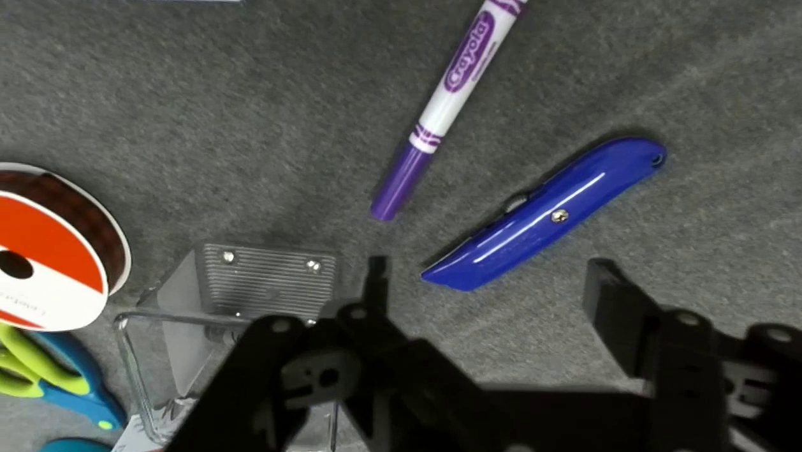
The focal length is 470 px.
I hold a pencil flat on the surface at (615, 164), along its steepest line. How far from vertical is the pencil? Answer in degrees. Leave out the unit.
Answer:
75
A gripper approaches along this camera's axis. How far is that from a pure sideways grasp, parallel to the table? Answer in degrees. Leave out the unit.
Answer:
56
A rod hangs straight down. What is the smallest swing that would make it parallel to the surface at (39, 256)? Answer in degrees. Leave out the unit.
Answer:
88
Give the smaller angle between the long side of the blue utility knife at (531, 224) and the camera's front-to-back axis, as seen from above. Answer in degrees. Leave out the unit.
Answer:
45
